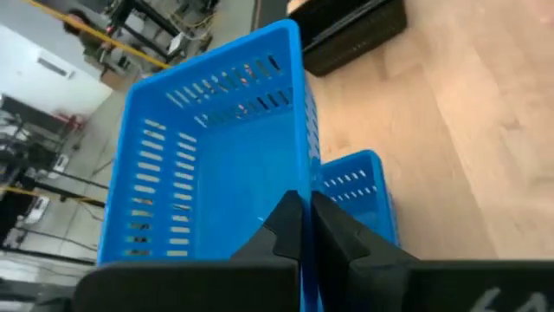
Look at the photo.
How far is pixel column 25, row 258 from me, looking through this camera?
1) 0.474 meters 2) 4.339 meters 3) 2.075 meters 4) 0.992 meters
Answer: 3
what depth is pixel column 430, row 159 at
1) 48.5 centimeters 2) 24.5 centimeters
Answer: 2
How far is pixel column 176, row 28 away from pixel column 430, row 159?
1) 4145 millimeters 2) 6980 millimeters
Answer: 1
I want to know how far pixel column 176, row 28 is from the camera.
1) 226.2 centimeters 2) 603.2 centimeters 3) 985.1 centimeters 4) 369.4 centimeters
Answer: 4
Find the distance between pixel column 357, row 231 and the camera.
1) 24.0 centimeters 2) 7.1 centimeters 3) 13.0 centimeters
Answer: 2
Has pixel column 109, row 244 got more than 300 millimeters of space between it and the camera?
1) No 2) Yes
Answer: 1
